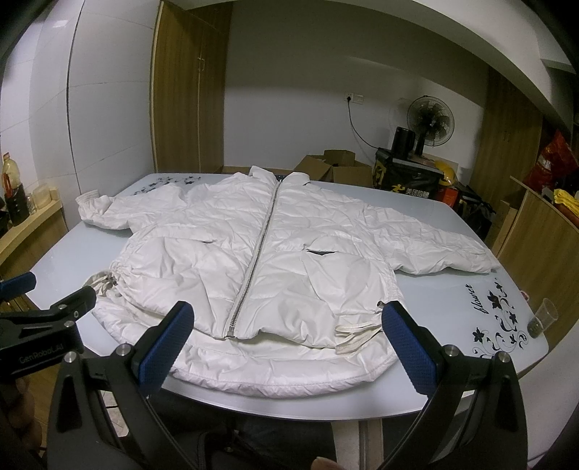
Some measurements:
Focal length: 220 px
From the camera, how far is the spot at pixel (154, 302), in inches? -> 10.6 in.
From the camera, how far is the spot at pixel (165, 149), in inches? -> 41.9 in.
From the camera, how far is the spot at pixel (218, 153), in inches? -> 74.4 in.
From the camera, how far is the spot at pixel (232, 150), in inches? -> 78.2 in.
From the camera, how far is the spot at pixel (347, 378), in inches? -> 7.9 in.
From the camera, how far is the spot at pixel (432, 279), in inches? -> 15.9 in.
